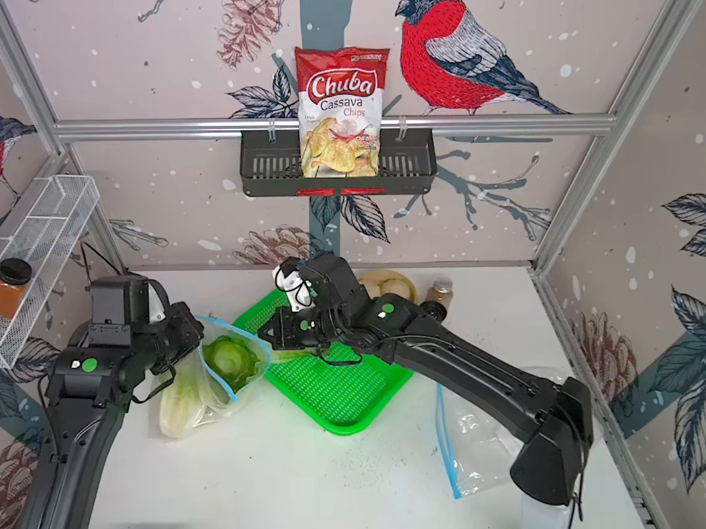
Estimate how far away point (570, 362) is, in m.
1.053
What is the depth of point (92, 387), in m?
0.454
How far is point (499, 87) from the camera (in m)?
0.927
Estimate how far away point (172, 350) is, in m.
0.610
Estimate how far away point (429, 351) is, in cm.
53.0
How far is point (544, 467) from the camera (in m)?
0.468
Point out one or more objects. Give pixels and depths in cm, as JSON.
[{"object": "brown spice shaker", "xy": [442, 291], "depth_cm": 104.4}, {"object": "black hanging wire basket", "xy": [270, 160], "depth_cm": 96.6}, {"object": "orange spice jar black lid", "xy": [10, 286], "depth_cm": 66.5}, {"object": "red Chuba chips bag", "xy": [341, 92], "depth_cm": 86.2}, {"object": "white wire shelf", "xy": [40, 230], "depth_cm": 87.2}]
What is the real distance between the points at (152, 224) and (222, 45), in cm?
49.5
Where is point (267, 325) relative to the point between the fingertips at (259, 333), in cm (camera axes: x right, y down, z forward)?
1.6, -1.6, -2.3
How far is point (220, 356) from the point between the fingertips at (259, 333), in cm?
10.9
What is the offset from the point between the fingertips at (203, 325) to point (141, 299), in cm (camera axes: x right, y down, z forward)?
-3.0, -4.2, -19.2
